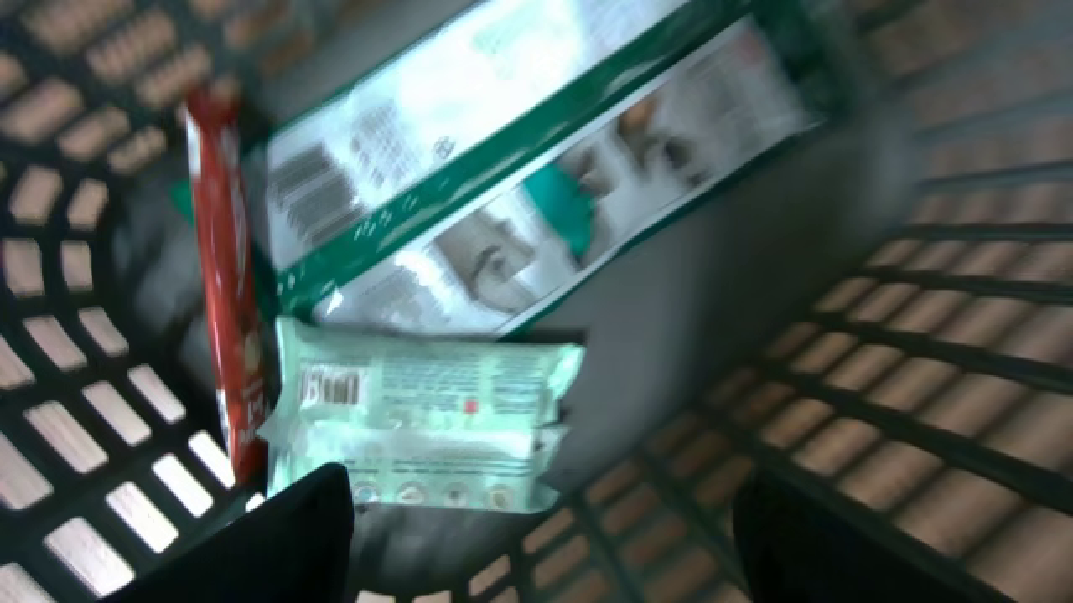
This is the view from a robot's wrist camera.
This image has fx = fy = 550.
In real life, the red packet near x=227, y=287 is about 17.0 cm long.
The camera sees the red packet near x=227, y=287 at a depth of 22.8 cm.
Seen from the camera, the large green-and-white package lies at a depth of 26.0 cm.
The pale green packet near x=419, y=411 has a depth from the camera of 24.6 cm.
